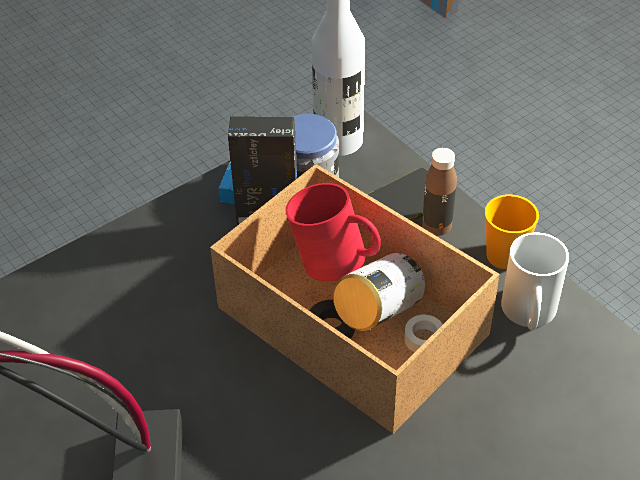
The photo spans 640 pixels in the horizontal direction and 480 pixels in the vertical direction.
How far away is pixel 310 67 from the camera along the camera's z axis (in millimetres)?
3235

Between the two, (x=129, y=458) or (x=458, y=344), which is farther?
(x=458, y=344)

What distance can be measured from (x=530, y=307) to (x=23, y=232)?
1.754 metres

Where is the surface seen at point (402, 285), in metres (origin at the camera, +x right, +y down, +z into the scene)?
(0.104, 0.057, 1.360)

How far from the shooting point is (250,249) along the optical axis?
55.99 inches

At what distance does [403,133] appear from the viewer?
303.0cm

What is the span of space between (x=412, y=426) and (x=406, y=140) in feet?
5.825

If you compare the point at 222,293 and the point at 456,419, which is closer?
the point at 456,419

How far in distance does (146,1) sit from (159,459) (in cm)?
248.4

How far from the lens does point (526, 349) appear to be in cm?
138.8

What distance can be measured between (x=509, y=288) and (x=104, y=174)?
1771mm

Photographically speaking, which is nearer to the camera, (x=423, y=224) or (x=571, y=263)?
(x=423, y=224)

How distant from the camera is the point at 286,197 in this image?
142.7 cm

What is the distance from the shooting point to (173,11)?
343.6cm

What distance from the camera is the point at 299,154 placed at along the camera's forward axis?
4.846 ft

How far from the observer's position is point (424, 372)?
1283mm

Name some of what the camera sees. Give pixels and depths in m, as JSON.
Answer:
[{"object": "can", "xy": [378, 291], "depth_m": 1.322}]

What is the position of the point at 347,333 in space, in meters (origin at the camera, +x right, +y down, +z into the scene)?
(0.035, 0.120, 1.384)
